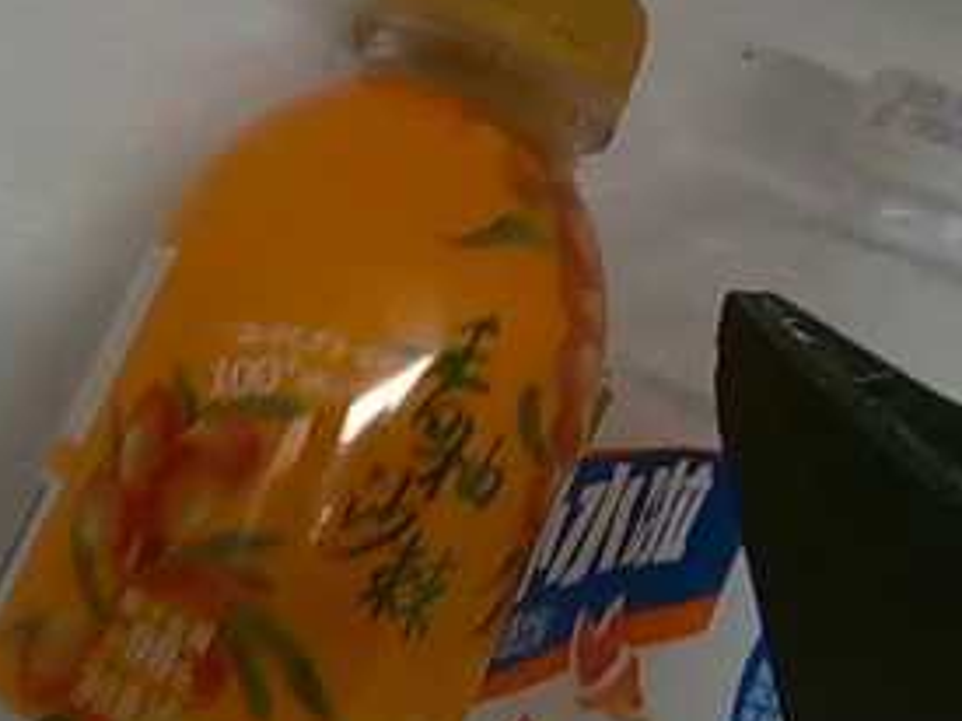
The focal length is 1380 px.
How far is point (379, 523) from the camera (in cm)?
15.4
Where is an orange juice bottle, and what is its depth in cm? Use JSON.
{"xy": [330, 425], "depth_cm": 15.5}
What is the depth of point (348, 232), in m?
0.16
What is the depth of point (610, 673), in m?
0.18
